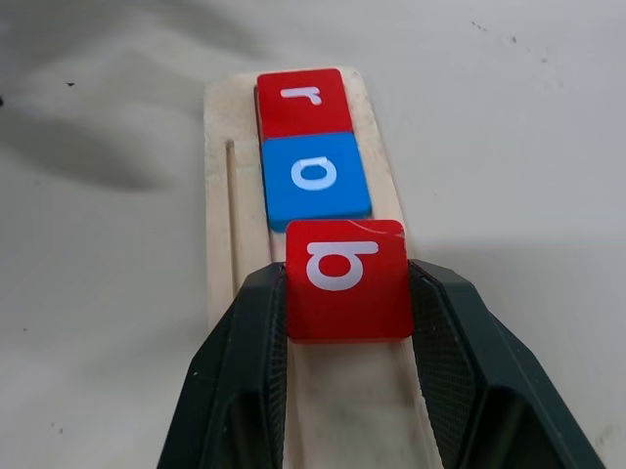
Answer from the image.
Prompt: How much more distant from the viewpoint is the point at (27, 330) than the point at (451, 323) (centimetres)?
Response: 4.0 centimetres

Prompt: how far away is the pale wooden tray seen at (222, 196) from the camera in this shot
(in centimetres)
Response: 12.5 centimetres

Prompt: Judge whether the point at (162, 207) lies more than 30 centimetres away from the camera.
Response: No

Prompt: what is distance of the point at (356, 289) to the camera
(in centimetres)
Response: 9.2 centimetres

Prompt: The point at (488, 18) — depth (centimetres)?
Response: 17.6 centimetres

